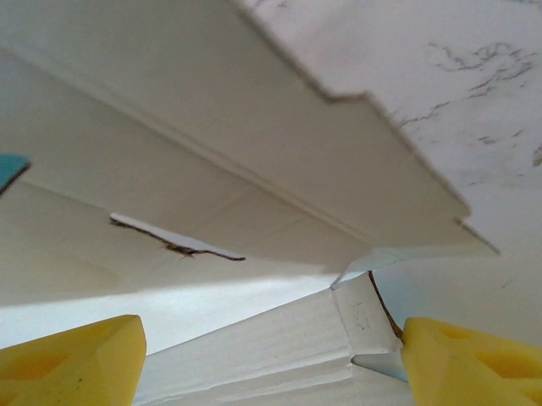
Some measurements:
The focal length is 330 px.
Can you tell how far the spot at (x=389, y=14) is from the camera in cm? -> 13.6
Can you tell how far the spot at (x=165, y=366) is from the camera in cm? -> 18.6
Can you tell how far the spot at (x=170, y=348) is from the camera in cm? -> 18.6
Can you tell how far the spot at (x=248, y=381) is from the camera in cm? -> 14.7
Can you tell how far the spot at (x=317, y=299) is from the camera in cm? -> 13.3
